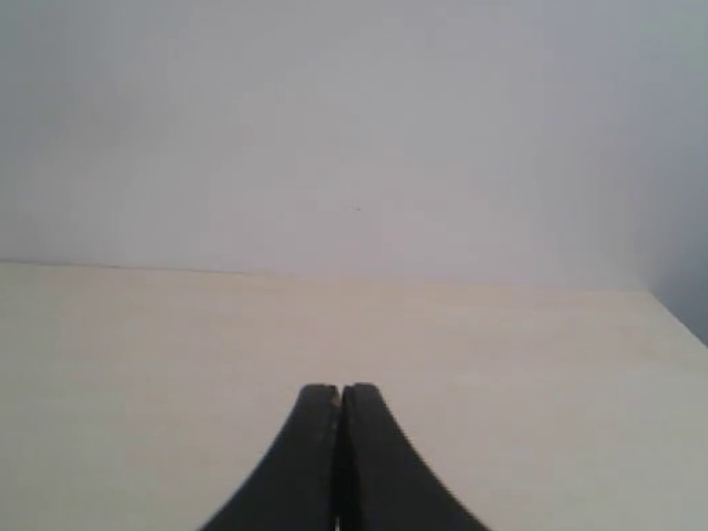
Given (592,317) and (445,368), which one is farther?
(592,317)

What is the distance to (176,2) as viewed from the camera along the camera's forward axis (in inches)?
21.30

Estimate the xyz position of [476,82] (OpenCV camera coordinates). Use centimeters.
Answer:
(10.9, -16.3, 58.9)

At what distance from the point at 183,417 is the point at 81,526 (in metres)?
0.11

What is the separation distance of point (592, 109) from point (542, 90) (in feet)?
0.17

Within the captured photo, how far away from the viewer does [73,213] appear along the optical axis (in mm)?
629

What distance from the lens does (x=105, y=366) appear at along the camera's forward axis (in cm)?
52.5

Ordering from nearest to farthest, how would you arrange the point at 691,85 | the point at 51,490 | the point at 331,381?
the point at 51,490 → the point at 331,381 → the point at 691,85

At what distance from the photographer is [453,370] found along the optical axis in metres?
0.56

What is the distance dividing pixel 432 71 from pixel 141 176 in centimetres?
28.4

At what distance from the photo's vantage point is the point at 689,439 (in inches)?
19.99

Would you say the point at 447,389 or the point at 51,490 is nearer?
the point at 51,490

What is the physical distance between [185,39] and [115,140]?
4.49 inches

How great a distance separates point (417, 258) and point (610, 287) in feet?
0.70

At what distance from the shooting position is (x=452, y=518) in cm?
7.7

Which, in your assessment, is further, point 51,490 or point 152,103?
point 152,103

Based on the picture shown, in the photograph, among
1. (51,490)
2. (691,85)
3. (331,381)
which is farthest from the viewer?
(691,85)

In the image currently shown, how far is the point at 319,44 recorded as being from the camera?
56.5cm

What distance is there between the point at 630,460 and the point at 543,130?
0.30 metres

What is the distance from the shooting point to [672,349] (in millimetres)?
625

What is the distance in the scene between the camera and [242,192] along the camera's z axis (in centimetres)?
62.9

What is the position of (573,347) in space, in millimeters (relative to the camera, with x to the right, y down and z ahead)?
(200, 75, 612)

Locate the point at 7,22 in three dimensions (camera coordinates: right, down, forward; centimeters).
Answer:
(-28.7, -20.1, 54.0)
